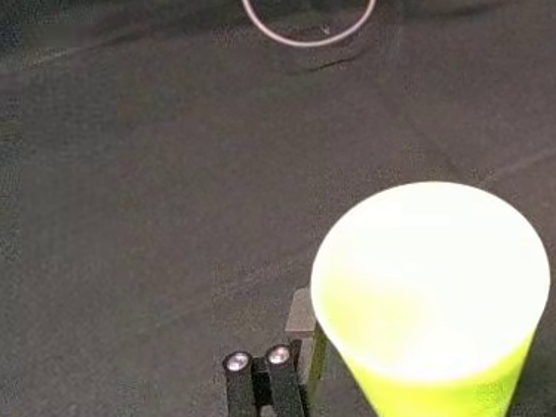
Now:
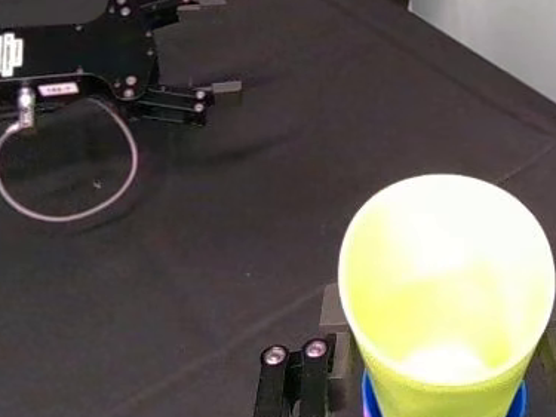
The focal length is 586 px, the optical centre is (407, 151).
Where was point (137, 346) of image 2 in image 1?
[382, 172]
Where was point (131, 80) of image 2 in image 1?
out of view
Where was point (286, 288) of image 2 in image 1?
[544, 131]
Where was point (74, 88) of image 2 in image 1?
out of view
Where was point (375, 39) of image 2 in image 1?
out of view
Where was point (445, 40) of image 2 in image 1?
out of view
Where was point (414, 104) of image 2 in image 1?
out of view
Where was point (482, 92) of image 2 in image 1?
out of view
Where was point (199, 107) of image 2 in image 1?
out of view
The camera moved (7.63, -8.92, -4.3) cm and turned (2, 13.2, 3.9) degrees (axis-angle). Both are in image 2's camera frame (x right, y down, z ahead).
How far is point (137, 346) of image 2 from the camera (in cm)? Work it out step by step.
Match in image 1: (382, 172)
Lens distortion: small
Without the rotation = (382, 172) rotated by (-2, -13.2, -3.9) degrees = (245, 200)
Parallax in y = 200 - 346 = -146 px
Pixels from centre = 200 - 151 = 49 px
Depth = (focal length * move down - pixels from centre * move ahead) / parallax = (586 * (-8.92) - 49 * (-4.3)) / (-146) = (-5227.12 - (-210.7)) / (-146) = -5016.42 / (-146) = 34.4 cm
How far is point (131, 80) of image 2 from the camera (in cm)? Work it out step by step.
Match in image 1: out of view, so can't triangulate
Depth ~ 36.3 cm
